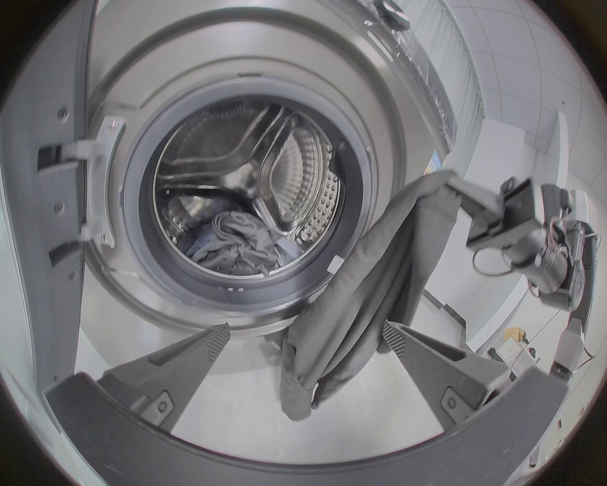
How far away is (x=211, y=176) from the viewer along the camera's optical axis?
14.41 inches

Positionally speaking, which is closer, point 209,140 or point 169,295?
point 169,295

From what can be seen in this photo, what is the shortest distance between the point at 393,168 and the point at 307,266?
0.790 feet

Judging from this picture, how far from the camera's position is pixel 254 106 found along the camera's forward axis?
0.34m

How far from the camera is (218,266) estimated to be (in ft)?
1.01

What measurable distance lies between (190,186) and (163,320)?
32.1cm

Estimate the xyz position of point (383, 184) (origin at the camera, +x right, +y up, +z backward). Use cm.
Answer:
(13.0, 9.3, -23.9)

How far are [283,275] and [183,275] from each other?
0.19 metres

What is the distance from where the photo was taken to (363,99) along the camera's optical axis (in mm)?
152

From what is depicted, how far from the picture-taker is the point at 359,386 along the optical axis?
1.606 feet

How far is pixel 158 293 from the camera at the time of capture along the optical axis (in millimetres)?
172

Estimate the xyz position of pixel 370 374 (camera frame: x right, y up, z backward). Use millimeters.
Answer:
(294, -570, -560)

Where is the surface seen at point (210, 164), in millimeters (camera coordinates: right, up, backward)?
(-230, 194, -351)

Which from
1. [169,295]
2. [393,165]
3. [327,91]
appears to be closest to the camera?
[327,91]

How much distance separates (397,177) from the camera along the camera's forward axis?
239 mm

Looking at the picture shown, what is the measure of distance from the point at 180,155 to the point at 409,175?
1.640 ft

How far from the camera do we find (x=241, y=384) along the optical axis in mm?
359

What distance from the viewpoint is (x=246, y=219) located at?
1.043ft

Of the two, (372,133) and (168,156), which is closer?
(372,133)

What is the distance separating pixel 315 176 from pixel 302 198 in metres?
0.08

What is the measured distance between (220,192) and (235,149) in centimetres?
12.0

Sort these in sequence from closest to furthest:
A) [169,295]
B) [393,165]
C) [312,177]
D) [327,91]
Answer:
1. [327,91]
2. [169,295]
3. [393,165]
4. [312,177]
